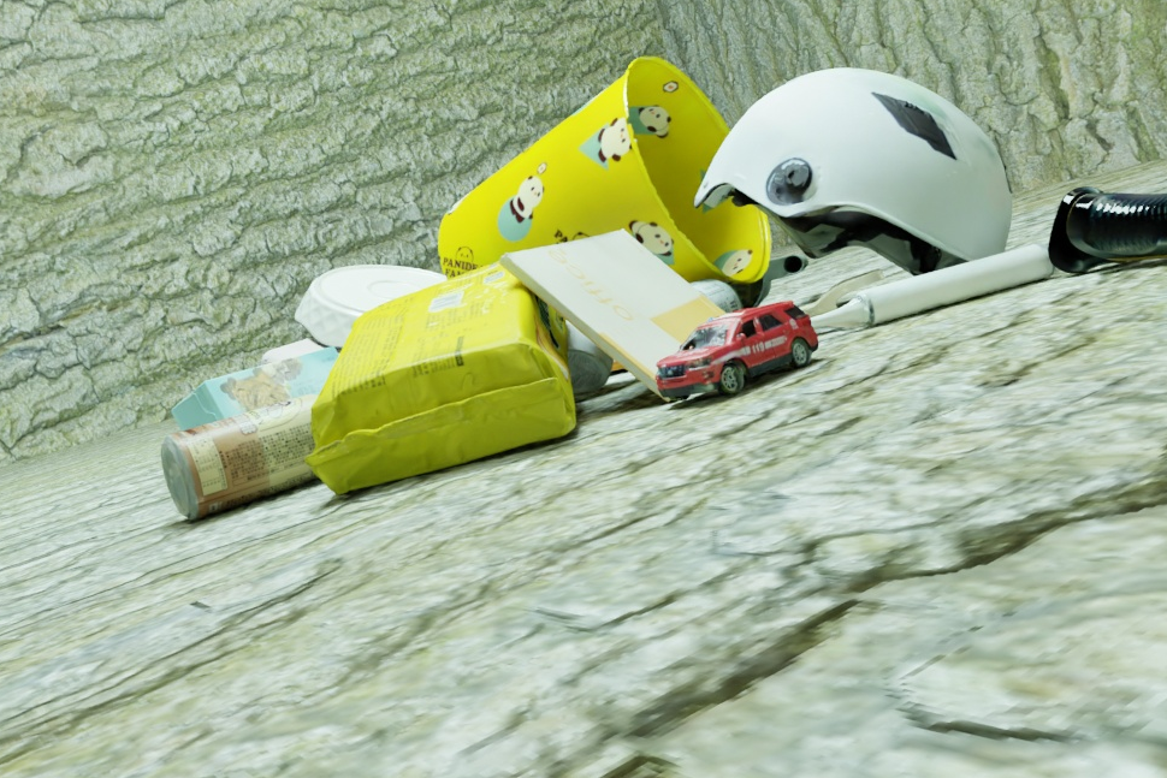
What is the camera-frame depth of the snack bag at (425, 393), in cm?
73.5
